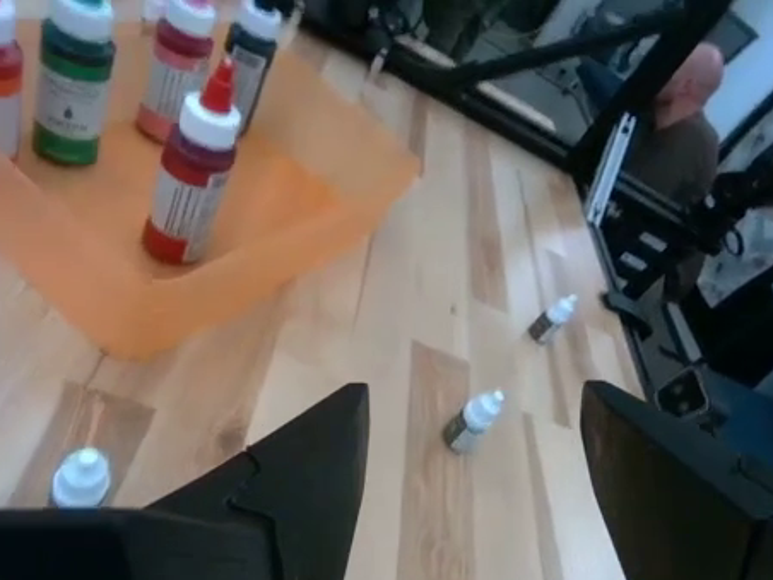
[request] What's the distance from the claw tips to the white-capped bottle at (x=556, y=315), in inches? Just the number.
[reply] 14.1
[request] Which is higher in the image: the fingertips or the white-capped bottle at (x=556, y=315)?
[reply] the white-capped bottle at (x=556, y=315)
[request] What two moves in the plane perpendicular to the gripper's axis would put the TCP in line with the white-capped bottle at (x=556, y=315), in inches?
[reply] 3.7 to the right; 4.0 down
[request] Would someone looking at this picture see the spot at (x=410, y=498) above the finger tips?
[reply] no
